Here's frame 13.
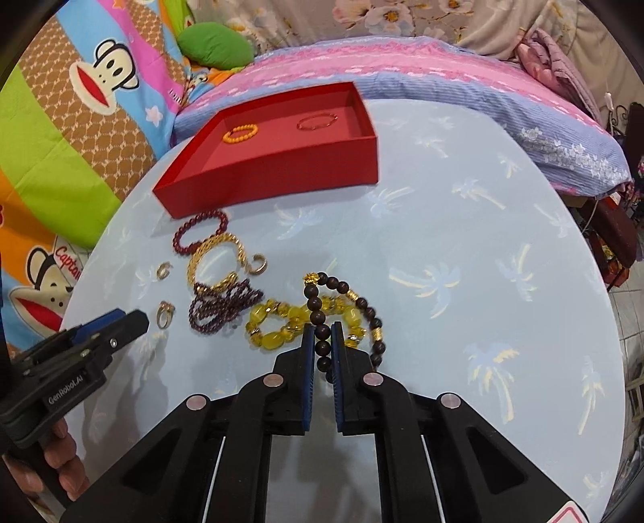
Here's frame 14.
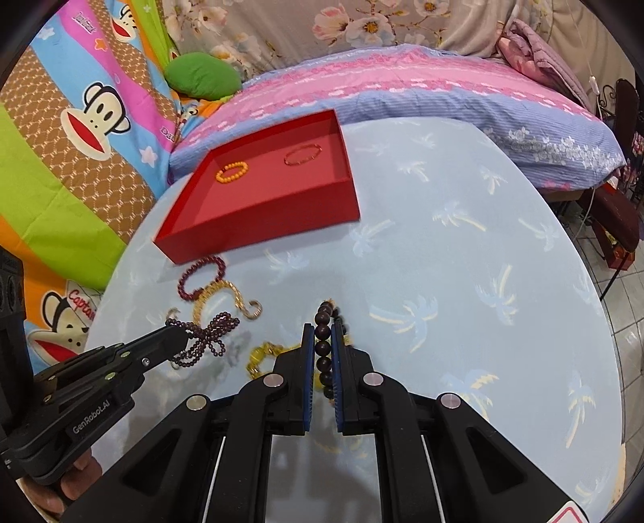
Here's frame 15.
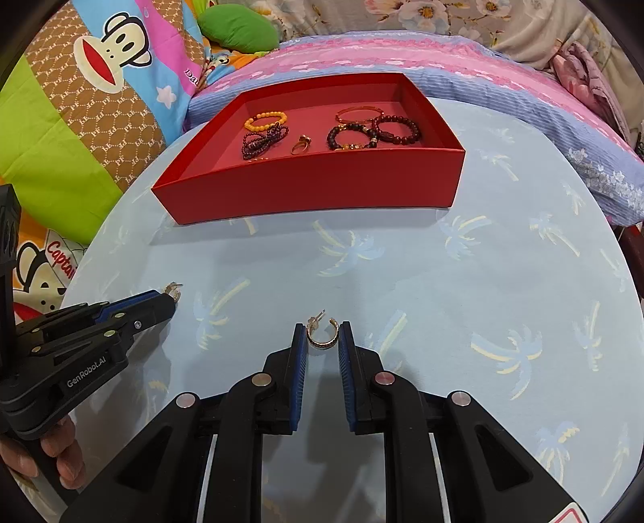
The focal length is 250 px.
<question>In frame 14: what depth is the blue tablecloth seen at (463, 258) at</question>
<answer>0.188m</answer>
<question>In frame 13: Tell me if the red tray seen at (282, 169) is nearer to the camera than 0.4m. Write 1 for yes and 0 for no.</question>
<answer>1</answer>
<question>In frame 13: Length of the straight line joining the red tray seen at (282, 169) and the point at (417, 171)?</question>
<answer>0.134m</answer>
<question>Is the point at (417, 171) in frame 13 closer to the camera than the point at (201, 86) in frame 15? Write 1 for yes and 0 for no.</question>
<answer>1</answer>
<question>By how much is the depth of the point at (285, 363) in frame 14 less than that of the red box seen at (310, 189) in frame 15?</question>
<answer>0.075m</answer>
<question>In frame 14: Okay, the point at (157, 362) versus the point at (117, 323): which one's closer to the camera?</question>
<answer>the point at (157, 362)</answer>
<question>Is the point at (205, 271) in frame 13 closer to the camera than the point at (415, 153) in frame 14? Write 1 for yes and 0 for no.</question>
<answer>1</answer>
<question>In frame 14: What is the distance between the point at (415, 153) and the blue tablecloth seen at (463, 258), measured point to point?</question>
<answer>0.182m</answer>
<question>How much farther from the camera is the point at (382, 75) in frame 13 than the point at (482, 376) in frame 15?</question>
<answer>0.263m</answer>
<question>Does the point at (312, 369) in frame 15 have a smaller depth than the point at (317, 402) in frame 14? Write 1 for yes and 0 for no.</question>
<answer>1</answer>
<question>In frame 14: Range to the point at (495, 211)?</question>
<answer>0.206m</answer>
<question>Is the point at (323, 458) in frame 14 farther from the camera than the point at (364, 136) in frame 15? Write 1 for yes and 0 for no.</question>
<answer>0</answer>
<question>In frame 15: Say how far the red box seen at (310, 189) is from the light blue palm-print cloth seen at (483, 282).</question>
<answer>0.128m</answer>
